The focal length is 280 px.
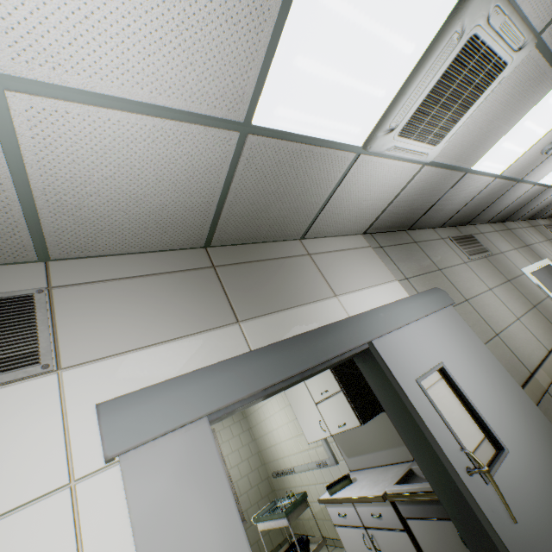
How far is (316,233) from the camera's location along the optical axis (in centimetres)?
282

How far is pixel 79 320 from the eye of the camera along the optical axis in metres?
1.53

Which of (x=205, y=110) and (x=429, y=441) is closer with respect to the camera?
(x=205, y=110)

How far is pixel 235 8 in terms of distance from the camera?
1.08 m

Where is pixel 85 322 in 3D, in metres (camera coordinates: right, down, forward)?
(-1.06, 0.26, 1.54)

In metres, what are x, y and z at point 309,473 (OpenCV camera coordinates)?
(0.56, 3.33, 4.64)

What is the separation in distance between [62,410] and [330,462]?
12.9 feet

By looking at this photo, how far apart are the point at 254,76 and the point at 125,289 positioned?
141cm

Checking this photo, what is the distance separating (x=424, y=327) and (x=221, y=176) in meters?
2.26

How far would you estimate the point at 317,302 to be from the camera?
237 cm

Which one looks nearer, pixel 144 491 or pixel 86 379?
pixel 144 491

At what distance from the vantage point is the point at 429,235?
4.20 m

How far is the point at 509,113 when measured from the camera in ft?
8.57

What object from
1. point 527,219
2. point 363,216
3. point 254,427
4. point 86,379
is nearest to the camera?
point 86,379

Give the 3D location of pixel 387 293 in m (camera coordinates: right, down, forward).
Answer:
(1.15, 0.18, 2.85)

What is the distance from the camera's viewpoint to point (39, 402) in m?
1.26

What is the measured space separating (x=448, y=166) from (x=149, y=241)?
3047 millimetres

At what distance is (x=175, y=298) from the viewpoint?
1.85 metres

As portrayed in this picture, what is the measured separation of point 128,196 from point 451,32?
80.2 inches

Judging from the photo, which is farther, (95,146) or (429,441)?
(429,441)

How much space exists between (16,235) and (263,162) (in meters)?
1.40

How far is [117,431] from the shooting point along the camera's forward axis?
3.94 ft

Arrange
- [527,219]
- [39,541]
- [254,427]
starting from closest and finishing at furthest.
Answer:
1. [39,541]
2. [254,427]
3. [527,219]
